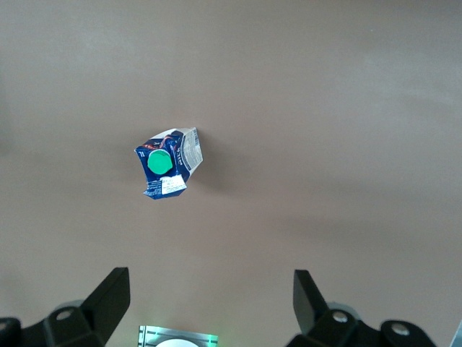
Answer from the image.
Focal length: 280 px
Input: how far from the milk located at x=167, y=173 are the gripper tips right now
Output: about 24.4cm
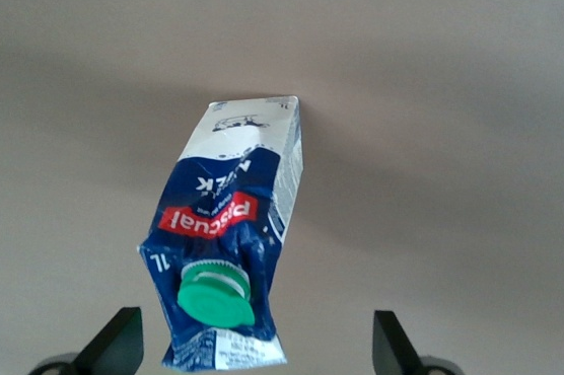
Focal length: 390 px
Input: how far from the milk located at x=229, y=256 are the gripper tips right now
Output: about 2.9cm
